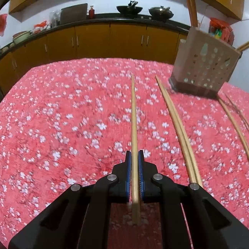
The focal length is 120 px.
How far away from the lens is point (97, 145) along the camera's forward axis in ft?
0.470

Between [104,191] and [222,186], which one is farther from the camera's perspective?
[222,186]

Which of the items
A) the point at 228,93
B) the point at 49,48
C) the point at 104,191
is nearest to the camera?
the point at 104,191

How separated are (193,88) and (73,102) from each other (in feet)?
0.811

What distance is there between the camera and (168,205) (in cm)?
5.1

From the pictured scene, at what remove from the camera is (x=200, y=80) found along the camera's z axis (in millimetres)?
201

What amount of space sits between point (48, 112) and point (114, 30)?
1.206 metres

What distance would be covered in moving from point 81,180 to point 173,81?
0.821 ft

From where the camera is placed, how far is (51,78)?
24.4cm

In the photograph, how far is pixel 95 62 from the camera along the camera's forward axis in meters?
0.296

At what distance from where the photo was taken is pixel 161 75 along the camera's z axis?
0.871ft

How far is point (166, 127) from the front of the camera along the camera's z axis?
0.542 ft

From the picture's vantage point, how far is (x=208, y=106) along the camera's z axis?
0.208 m

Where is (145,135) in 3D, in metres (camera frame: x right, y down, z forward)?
(0.028, 0.014, 0.156)

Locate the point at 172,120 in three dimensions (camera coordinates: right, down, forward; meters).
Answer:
(0.074, -0.007, 0.175)

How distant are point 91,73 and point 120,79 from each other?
7.5 centimetres

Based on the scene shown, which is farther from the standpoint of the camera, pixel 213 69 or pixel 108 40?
pixel 108 40
